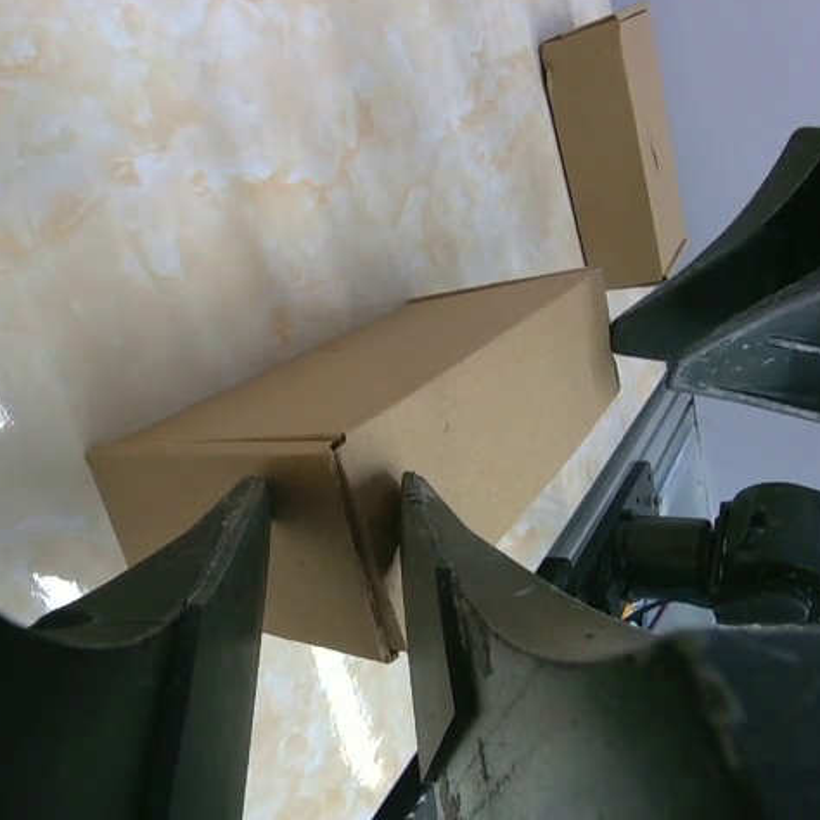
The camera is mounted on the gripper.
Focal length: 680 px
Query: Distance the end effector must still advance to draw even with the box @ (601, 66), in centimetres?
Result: 37.4
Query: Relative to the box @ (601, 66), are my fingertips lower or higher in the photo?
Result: lower
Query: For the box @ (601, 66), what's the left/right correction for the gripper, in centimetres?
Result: 17.5 right
